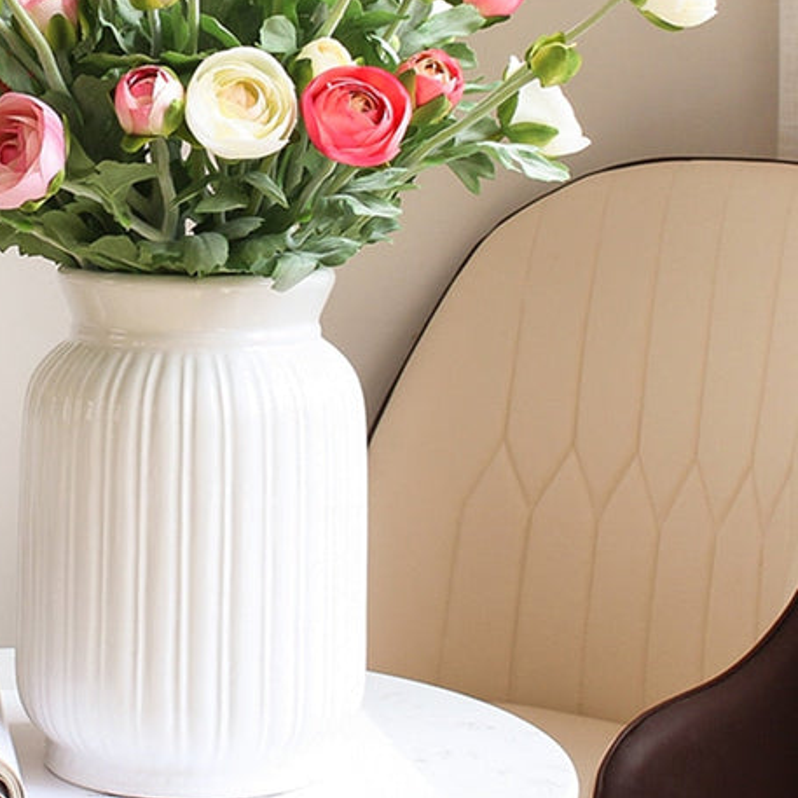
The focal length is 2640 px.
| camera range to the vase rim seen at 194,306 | 50.3in |
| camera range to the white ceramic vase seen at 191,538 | 49.8in |
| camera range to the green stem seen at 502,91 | 49.8in |
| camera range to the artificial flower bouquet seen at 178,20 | 49.7in |
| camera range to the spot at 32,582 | 51.3in |
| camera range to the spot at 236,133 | 46.8in |
